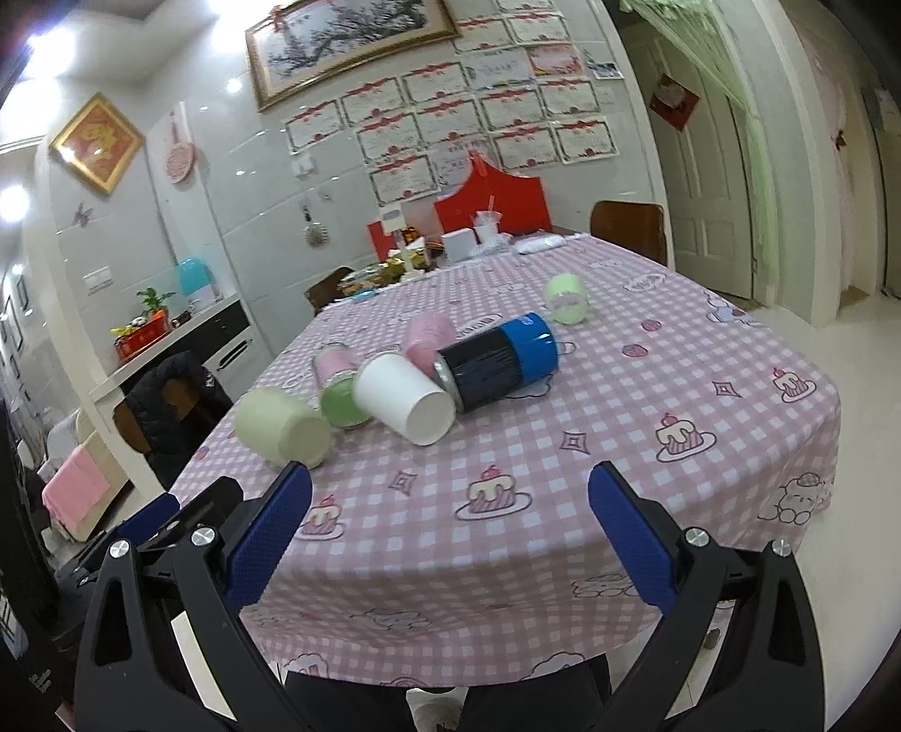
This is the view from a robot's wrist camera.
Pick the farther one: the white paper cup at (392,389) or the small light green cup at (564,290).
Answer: the small light green cup
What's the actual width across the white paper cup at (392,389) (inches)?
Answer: 2.3 inches
